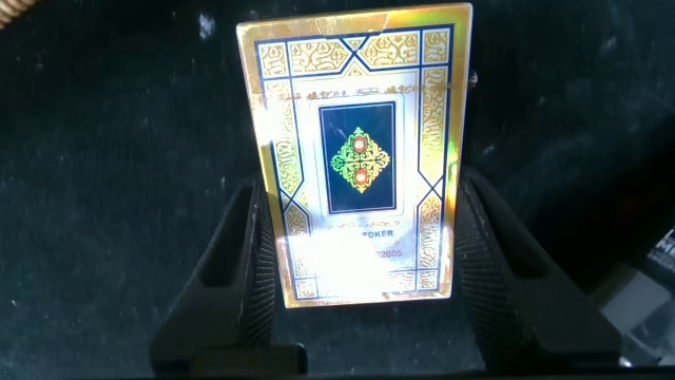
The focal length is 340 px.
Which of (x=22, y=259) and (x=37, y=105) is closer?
(x=37, y=105)

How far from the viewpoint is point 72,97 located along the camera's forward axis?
0.109m

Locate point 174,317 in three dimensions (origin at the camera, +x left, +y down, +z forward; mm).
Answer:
(34, 28, 75)

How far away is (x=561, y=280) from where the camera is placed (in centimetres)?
7.8

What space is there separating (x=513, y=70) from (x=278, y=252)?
0.097m

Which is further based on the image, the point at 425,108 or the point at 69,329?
the point at 69,329

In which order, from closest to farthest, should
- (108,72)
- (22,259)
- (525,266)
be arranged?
1. (525,266)
2. (108,72)
3. (22,259)

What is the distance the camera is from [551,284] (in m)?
0.077

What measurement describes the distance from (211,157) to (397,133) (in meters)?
0.063

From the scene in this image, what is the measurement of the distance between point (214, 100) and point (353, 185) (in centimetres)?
5.3

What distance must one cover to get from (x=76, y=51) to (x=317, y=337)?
0.138m

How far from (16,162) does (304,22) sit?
113mm

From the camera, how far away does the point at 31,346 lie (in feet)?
0.510

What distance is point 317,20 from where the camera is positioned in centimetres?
8.7

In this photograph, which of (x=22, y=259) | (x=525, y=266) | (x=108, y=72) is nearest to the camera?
(x=525, y=266)

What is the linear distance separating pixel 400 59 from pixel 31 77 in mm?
114

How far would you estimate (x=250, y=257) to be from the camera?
0.295 ft

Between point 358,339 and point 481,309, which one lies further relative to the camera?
point 358,339

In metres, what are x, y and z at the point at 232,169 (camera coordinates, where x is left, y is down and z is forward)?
(0.035, -0.007, 0.120)

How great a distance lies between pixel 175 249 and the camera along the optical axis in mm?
134

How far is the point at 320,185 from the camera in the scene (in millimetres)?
109

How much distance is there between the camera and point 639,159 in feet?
0.383

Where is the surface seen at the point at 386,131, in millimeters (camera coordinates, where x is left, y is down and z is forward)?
(-16, -17, 101)
